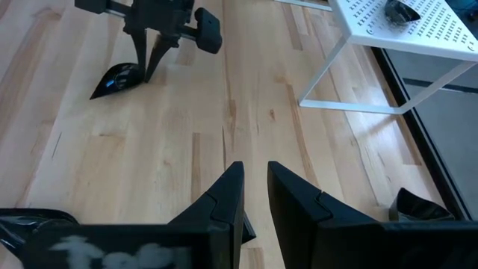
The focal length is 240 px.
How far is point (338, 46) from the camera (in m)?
0.32
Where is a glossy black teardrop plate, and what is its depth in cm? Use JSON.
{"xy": [123, 77], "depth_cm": 33.8}
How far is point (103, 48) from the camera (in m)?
0.39
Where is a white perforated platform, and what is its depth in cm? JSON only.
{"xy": [437, 36], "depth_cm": 33.8}
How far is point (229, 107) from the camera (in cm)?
38.7
